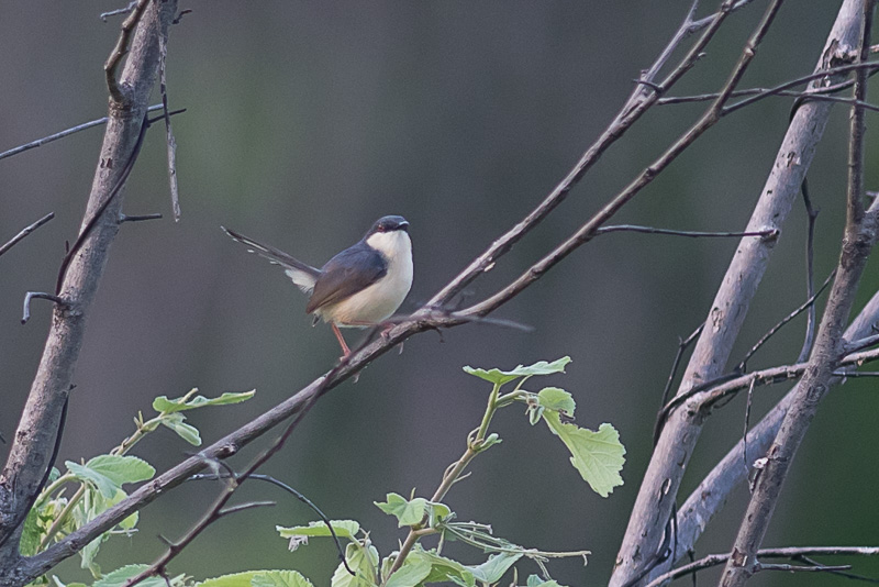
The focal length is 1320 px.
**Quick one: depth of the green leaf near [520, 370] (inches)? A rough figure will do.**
It's roughly 24 inches from the lens.

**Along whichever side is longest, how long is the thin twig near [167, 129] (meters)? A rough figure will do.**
around 0.09 meters

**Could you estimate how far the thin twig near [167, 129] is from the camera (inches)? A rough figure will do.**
Looks like 23 inches.

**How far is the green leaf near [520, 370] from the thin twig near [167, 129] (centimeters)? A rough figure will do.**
Close to 19 centimeters.

